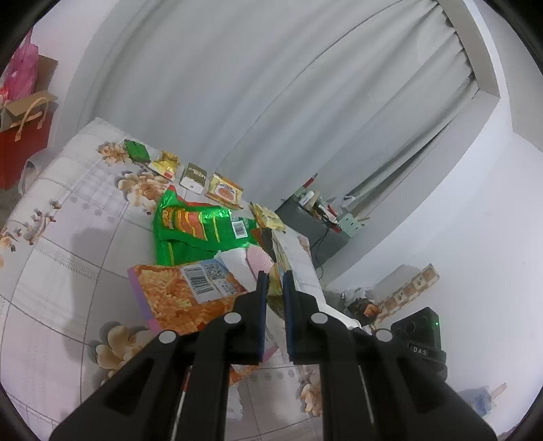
depth to the spot at pixel column 328, row 330 = 67 millimeters
Distance (the spot at pixel column 155, row 206, the spot at pixel column 118, row 161) = 141 millimeters
depth of the spot at pixel column 118, row 161 = 325 millimeters
range to the spot at pixel column 428, row 186 = 1176 millimeters
d(the spot at pixel column 328, row 330, the spot at pixel column 288, row 181) = 1151 millimeters
farther from camera (the spot at pixel column 102, row 247 vs the spot at pixel column 393, row 209) = The spot at pixel column 393, row 209
more remote of the spot at pixel column 155, row 206 and the spot at pixel column 288, row 181 = The spot at pixel column 288, row 181
